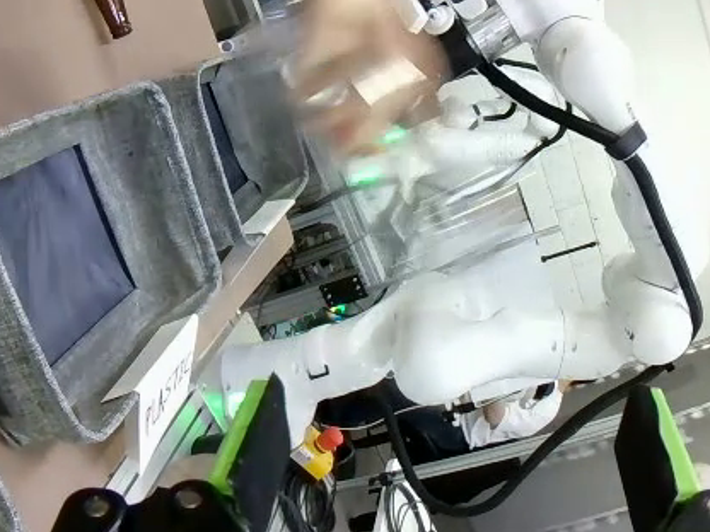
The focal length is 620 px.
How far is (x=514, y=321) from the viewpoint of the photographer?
0.85m

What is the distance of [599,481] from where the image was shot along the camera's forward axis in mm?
3064

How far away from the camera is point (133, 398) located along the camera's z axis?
0.46 metres

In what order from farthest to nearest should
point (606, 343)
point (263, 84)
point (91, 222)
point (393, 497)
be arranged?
1. point (393, 497)
2. point (263, 84)
3. point (606, 343)
4. point (91, 222)

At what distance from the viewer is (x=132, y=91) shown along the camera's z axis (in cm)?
52.2

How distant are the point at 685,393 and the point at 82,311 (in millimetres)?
3699

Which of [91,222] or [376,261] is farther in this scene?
[376,261]

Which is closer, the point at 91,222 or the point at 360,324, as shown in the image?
the point at 91,222

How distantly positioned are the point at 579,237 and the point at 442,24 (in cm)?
283.5

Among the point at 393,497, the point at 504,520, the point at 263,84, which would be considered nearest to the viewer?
the point at 263,84

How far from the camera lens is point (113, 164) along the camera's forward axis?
1.954 ft

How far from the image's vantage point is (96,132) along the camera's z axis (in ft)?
1.90

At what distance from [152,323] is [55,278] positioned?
11.9cm

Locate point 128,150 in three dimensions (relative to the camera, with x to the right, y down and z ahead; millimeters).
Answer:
(-232, -115, 596)

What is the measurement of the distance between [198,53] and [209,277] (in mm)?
447

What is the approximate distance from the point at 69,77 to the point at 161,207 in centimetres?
17.7

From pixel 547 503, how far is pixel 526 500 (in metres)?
0.12

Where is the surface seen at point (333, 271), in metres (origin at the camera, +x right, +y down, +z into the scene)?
(-0.077, 0.022, 2.215)

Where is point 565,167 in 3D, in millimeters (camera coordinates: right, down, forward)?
(1121, -524, 3145)

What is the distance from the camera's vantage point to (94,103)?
0.46 m

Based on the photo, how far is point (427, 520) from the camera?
1309 millimetres

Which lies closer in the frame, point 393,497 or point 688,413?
point 393,497

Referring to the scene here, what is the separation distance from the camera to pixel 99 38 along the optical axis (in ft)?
2.18
